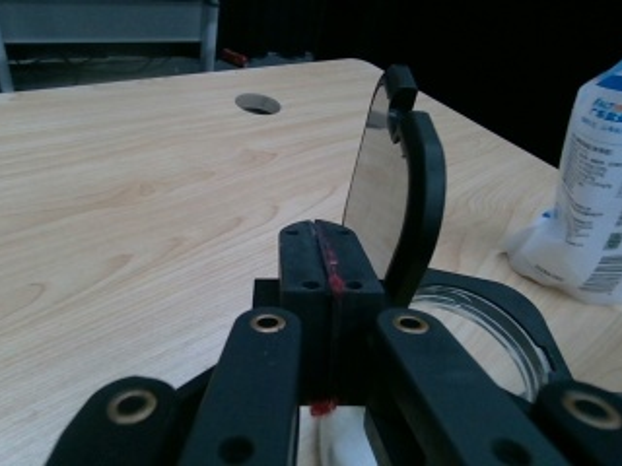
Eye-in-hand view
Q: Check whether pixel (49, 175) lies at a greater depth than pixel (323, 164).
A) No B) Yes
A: A)
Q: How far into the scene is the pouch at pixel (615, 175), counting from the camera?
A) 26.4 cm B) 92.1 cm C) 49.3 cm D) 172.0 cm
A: A)
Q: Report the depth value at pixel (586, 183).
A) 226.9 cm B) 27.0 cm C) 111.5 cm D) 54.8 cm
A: B)
